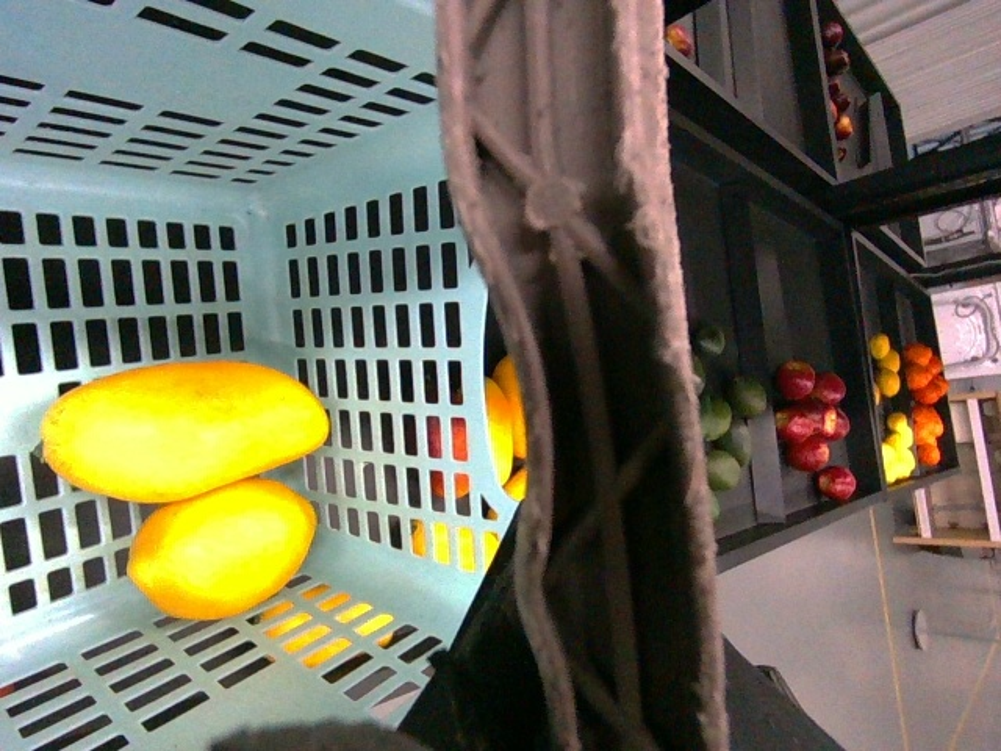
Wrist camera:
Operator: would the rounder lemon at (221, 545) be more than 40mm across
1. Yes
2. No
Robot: 1. Yes
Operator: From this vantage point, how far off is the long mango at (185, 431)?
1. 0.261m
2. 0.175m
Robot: 1. 0.261m
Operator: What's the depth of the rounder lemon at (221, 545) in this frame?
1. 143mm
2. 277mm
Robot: 2. 277mm
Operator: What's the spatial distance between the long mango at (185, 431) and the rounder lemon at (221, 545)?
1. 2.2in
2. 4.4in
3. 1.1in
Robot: 1. 2.2in
